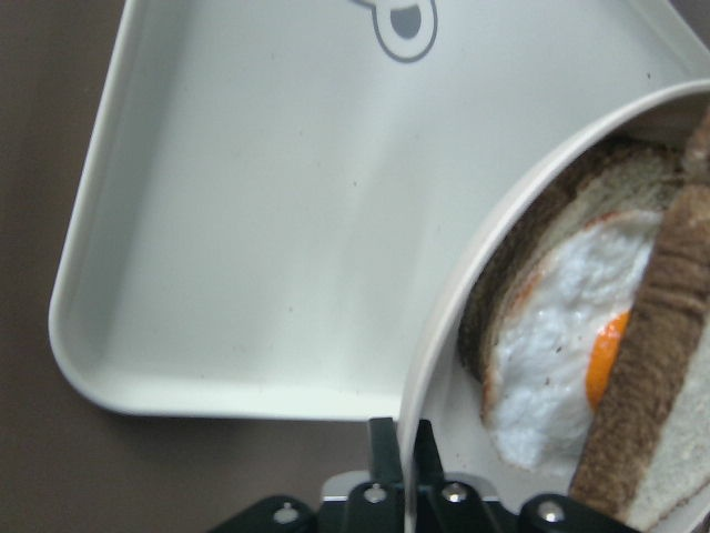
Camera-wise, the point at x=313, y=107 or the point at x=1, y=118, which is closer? The point at x=1, y=118.
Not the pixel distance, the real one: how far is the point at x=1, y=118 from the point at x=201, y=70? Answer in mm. 63 millimetres.
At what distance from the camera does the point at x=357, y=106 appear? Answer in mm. 219 millimetres.
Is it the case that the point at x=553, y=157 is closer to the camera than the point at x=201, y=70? Yes.
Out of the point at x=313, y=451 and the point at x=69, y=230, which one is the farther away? The point at x=313, y=451.
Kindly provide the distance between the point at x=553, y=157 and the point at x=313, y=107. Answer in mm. 100 millimetres.
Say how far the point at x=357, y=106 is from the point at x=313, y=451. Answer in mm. 158 millimetres.
